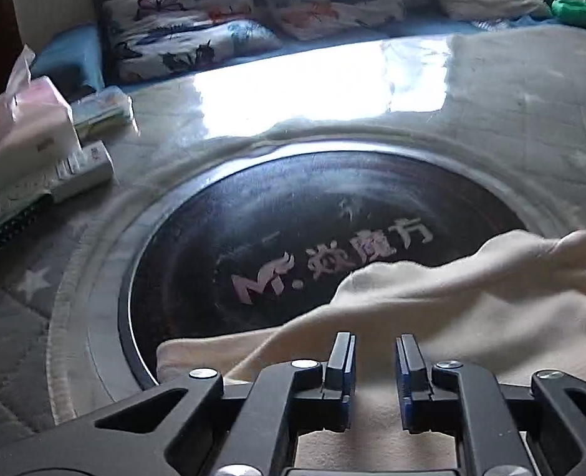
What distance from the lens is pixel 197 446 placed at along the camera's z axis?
0.256ft

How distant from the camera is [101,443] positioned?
0.223 feet

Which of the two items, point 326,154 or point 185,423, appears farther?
point 326,154

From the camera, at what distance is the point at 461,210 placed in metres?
0.27

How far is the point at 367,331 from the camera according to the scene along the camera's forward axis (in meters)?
0.18

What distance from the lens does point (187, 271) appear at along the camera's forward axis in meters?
0.26

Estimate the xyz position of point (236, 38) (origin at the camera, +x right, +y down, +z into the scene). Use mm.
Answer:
(-225, -717, 1568)

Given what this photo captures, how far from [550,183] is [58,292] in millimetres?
325

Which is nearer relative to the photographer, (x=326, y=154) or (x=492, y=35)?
(x=326, y=154)

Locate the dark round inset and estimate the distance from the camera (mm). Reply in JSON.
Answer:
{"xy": [259, 230], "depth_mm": 278}

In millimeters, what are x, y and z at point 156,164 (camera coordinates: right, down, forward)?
(-109, -57, 351)

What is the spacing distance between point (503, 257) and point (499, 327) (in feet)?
0.13

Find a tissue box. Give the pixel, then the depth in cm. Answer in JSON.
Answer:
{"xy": [25, 130], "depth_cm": 32.3}

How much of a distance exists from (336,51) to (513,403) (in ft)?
1.70

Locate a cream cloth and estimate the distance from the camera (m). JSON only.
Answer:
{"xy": [558, 317], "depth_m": 0.176}

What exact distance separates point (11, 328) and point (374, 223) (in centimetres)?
22.6

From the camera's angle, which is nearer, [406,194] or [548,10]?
[406,194]

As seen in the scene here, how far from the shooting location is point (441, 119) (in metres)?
0.36

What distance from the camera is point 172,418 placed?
78 mm

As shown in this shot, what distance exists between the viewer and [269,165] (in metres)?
0.33
